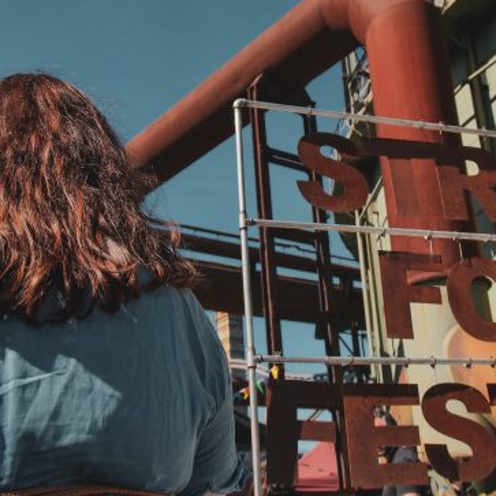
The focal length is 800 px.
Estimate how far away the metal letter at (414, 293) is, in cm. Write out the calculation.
Edges: (410, 252), (410, 339)
Real size ≈ 39.5 cm
Apparent size = 339 − 252 = 87 px
Depth = focal length × real size / apparent size = 800 × 39.5 / 87 = 363.2 cm
